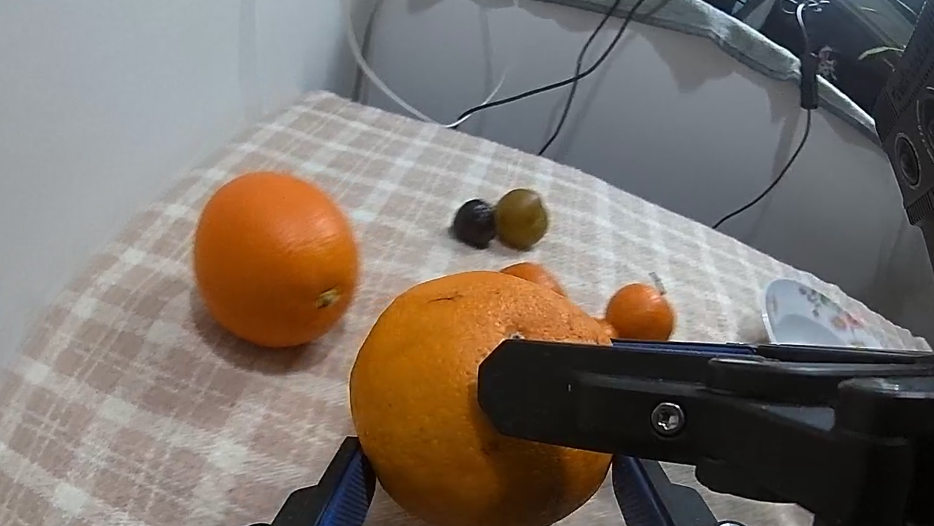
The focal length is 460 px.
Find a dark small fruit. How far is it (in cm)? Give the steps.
Position in the image: (473, 221)
Opposite edges: (468, 246), (484, 200)
Apparent size = sqrt((484 - 468)^2 + (246 - 200)^2) = 49 px
Actual size ≈ 2.8 cm
Distance from the camera = focal length * actual size / apparent size = 460 * 2.8 / 49 = 26.3 cm
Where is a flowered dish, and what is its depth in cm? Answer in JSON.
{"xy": [805, 313], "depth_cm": 30.0}
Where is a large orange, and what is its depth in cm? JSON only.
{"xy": [421, 380], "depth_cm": 10.1}
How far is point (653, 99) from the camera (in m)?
0.47
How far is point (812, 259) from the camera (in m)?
0.58
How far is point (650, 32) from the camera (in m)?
0.42
